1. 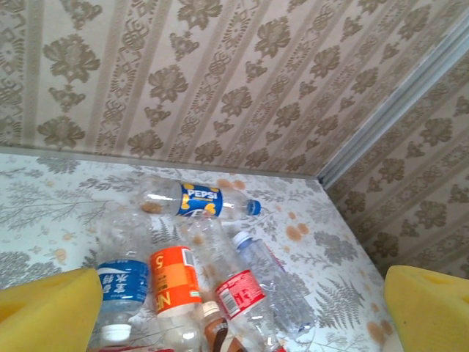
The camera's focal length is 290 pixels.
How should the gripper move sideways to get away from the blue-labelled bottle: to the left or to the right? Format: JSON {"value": "right"}
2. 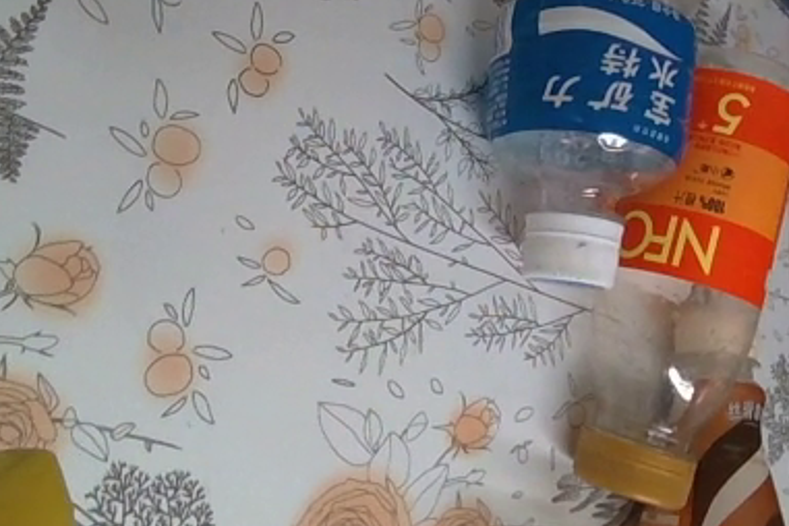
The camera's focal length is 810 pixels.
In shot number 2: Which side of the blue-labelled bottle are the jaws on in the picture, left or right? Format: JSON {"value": "left"}
